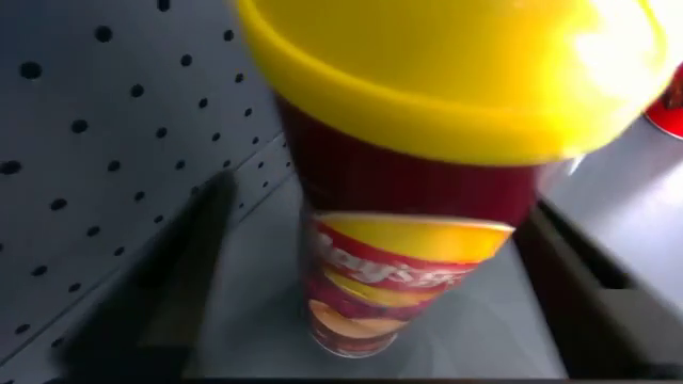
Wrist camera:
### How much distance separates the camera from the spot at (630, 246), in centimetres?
Estimated at 24.6cm.

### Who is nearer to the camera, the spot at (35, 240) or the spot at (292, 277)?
The nearer one is the spot at (35, 240).

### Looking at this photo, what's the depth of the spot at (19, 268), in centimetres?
It's about 15.3cm away.

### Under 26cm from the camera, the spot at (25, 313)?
yes

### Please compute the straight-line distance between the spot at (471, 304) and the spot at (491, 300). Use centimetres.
I'd say 1.4cm.

